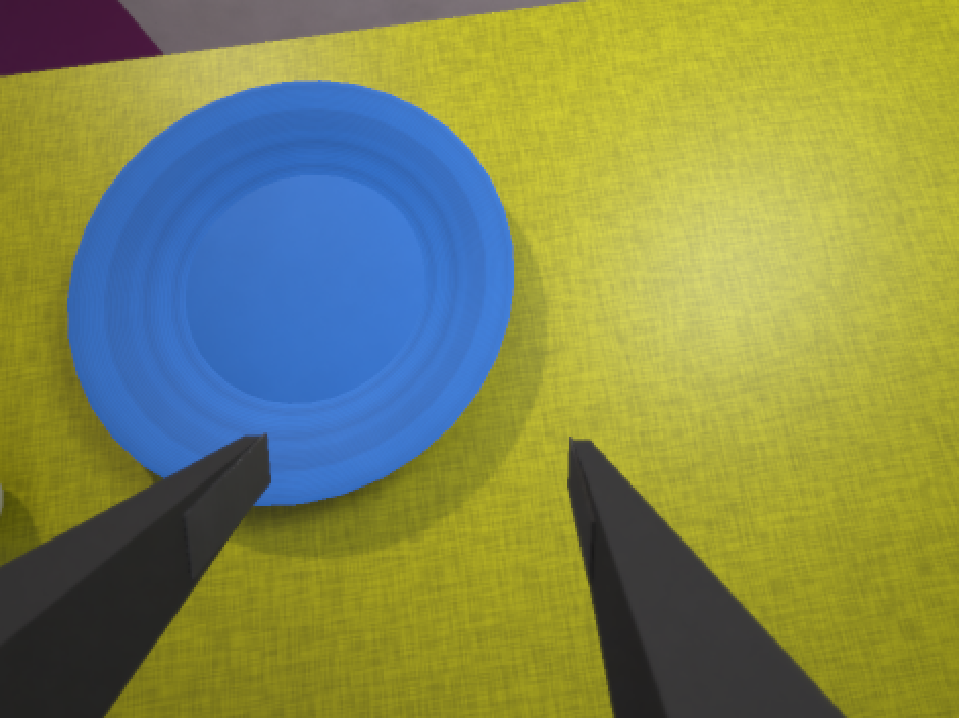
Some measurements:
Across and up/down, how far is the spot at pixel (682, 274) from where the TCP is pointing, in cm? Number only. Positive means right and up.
(+11.6, +2.1)
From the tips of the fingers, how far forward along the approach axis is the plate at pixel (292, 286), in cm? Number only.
16.5
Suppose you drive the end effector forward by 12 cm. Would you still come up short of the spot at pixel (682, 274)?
yes
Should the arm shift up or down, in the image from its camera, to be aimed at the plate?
up
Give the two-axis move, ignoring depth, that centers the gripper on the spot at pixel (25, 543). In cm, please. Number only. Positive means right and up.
(-20.9, -10.1)
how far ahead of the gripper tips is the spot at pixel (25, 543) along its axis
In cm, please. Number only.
11.1
